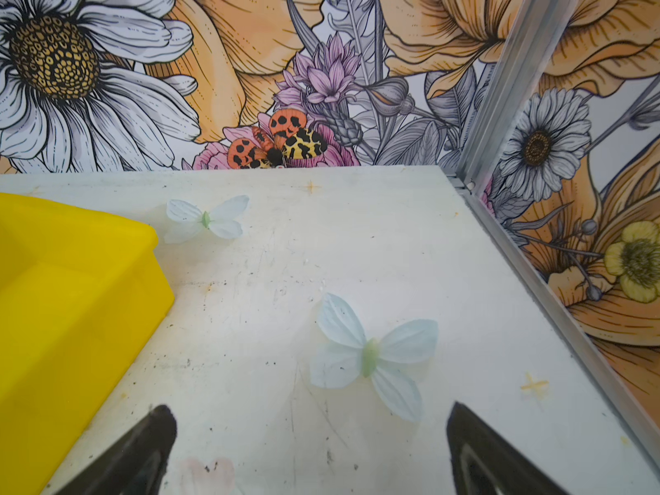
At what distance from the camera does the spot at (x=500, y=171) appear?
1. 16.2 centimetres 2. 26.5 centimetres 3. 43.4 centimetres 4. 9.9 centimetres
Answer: 3
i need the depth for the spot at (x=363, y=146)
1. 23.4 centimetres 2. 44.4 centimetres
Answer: 2
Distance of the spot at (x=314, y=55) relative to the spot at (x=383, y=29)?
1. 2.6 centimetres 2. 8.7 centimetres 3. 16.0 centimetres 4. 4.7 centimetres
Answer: 2
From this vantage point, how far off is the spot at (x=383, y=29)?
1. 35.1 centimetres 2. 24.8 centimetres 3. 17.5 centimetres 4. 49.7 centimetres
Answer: 1
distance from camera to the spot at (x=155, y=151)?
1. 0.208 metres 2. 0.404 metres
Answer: 2
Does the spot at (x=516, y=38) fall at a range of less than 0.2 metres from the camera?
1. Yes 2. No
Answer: 2
